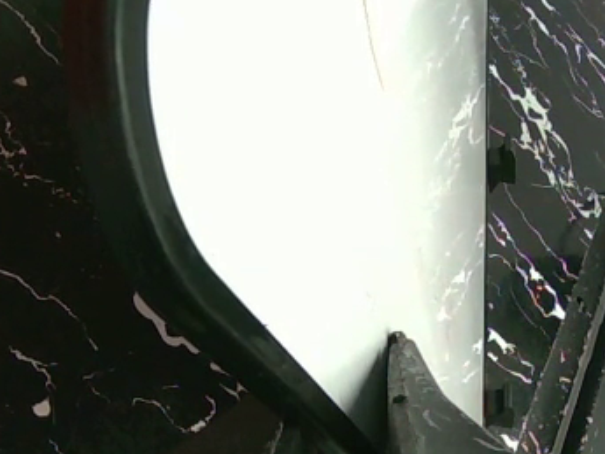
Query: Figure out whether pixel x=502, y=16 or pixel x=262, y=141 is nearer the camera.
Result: pixel x=262, y=141
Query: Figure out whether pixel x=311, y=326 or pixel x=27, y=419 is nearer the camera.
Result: pixel x=311, y=326
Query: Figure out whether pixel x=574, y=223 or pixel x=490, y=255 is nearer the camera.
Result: pixel x=490, y=255
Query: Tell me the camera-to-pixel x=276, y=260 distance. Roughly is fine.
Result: 9 cm
